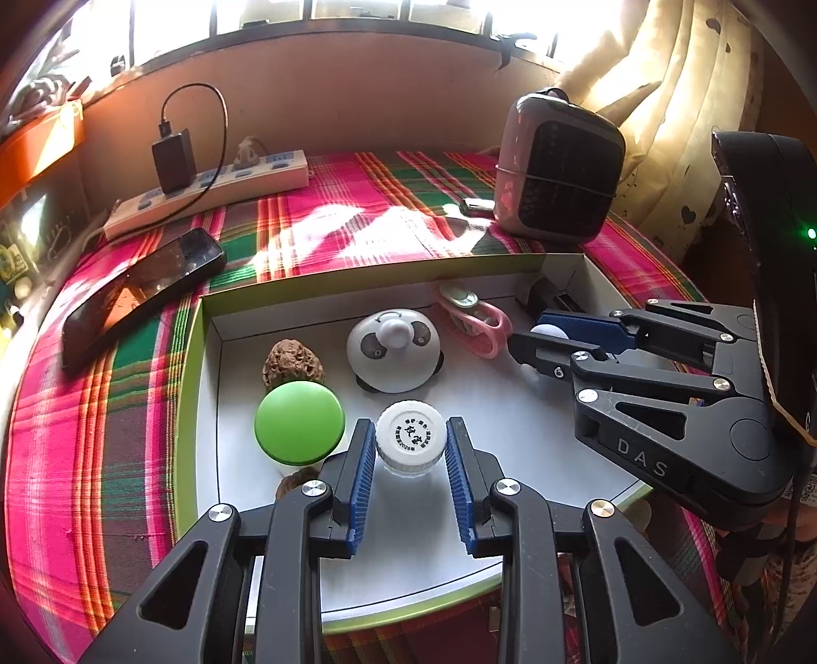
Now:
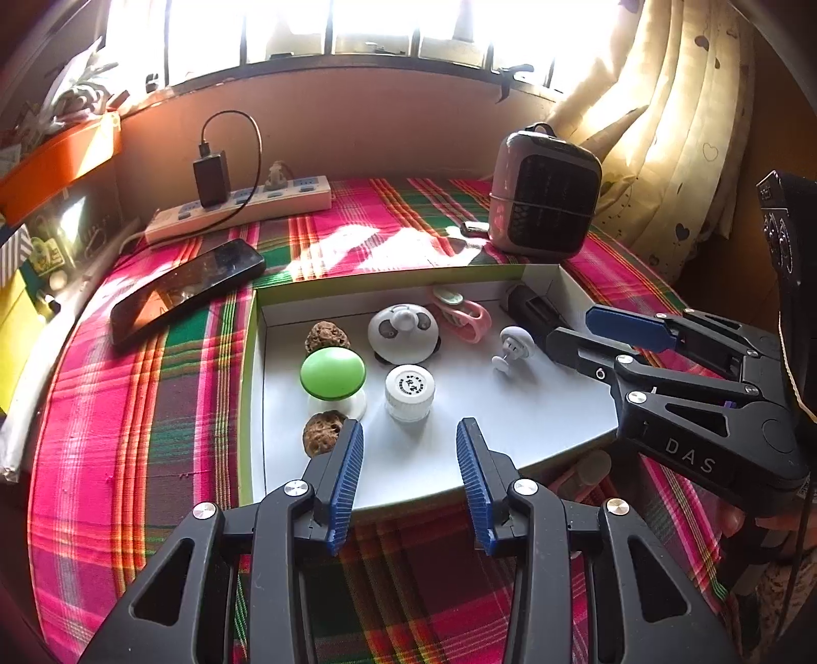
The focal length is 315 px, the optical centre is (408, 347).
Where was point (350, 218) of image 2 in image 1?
[330, 197]
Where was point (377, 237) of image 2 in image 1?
[361, 218]
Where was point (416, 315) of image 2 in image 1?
[411, 326]
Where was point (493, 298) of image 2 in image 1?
[508, 294]
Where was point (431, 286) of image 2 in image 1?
[436, 282]
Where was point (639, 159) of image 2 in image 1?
[648, 137]
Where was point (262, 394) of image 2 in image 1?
[214, 435]
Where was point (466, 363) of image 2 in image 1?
[482, 384]
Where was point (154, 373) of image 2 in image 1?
[102, 403]
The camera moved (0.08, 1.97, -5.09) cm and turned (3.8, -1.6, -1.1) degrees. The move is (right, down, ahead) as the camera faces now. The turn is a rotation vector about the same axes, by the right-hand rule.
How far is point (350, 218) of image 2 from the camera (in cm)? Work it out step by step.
Same point in image 1: (330, 197)
Lens distortion: too large to triangulate
Depth ≈ 34.6 cm
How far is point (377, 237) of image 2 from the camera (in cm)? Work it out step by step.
Same point in image 1: (361, 218)
Lens distortion: too large to triangulate
Depth ≈ 31.1 cm
